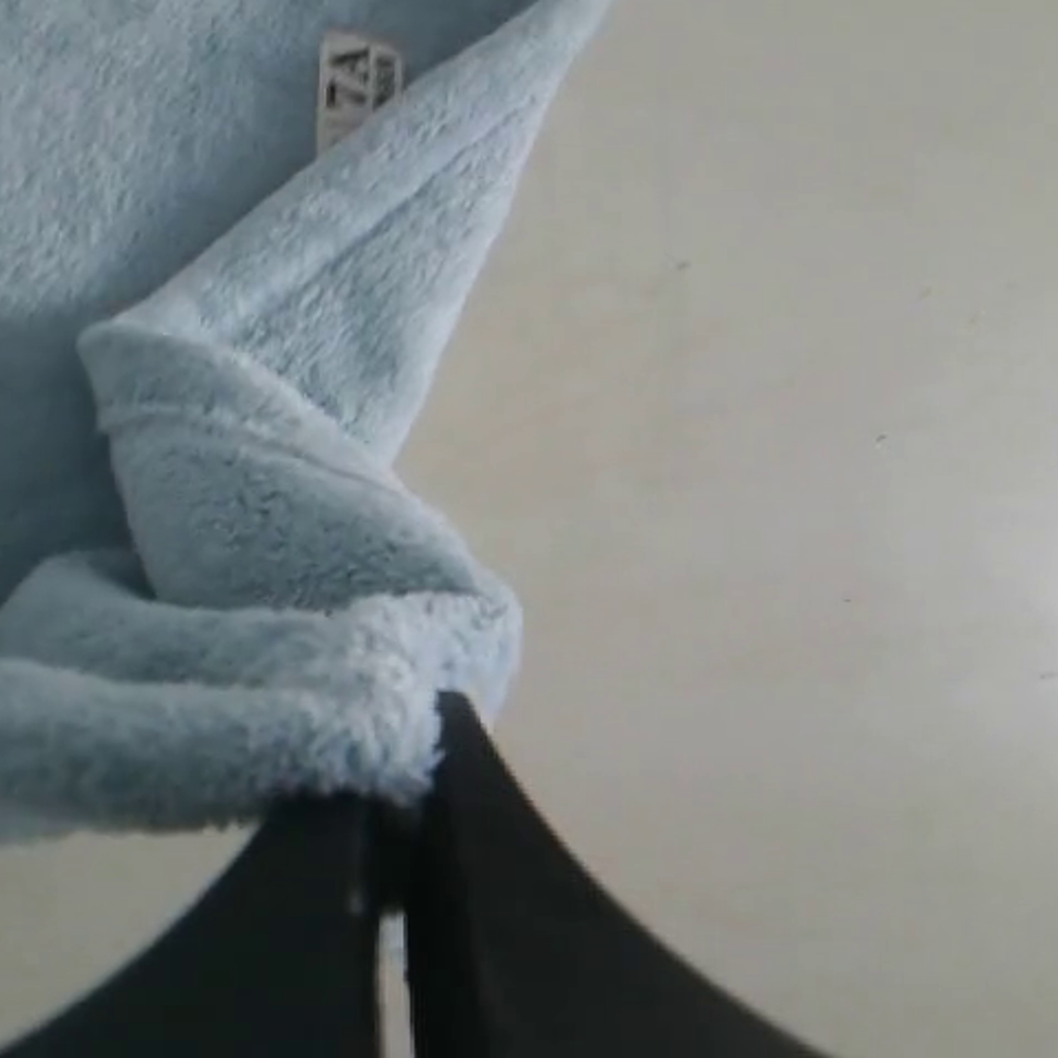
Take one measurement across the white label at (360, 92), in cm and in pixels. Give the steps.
Real size ≈ 1.9 cm
Opposite edges: (318, 92), (397, 92)
Size in pixels = 397 − 318 = 79 px
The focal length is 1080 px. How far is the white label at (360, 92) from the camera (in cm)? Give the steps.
Depth = focal length × real size / size in pixels = 1080 × 1.9 / 79 = 26.0 cm
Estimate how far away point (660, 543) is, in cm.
29.0
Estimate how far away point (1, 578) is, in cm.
23.2
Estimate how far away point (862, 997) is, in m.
0.302
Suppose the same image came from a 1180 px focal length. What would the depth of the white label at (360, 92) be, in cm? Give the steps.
Depth = focal length × real size / size in pixels = 1180 × 1.9 / 79 = 28.4 cm
